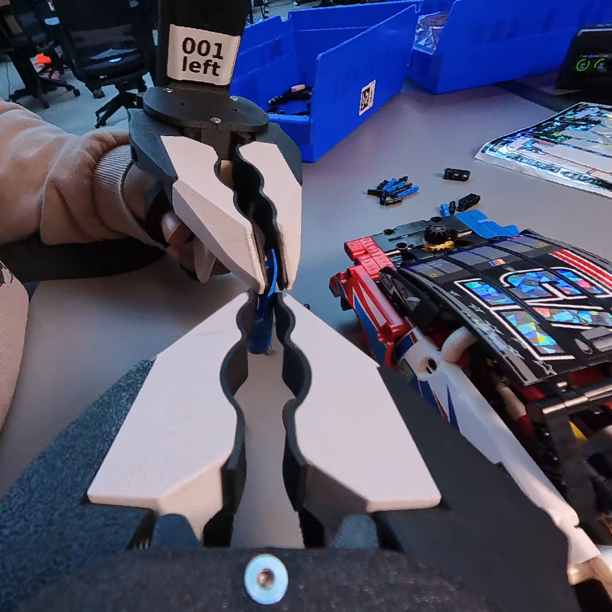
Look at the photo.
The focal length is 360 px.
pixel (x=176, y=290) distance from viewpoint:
28.1 cm.
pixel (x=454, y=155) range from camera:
41.5 cm.
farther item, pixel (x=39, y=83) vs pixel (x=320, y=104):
Pixel (x=39, y=83).
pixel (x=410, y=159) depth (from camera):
41.6 cm.
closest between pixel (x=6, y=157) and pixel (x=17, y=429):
Pixel (x=17, y=429).
